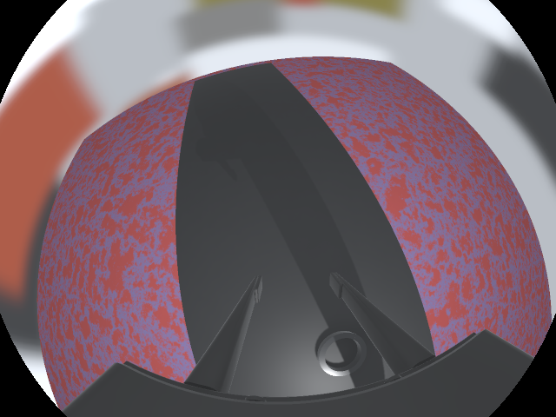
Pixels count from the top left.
Q1. closer one? the spot at pixel 217,254 / the spot at pixel 145,288
A1. spot at pixel 217,254

Q2. I want to know how far the spot at pixel 253,360 is from the camera. Use m. Number only.
A2. 0.290

Q3. How far away from the viewer does the spot at pixel 345,341 sit? Use m. Number only.
A3. 0.298

Q4. Depth reading at the spot at pixel 159,303? Use m. Number only.
A4. 1.062

Q5. Along the viewing direction, how far away is the spot at pixel 367,178? Use m. Number only.
A5. 1.478

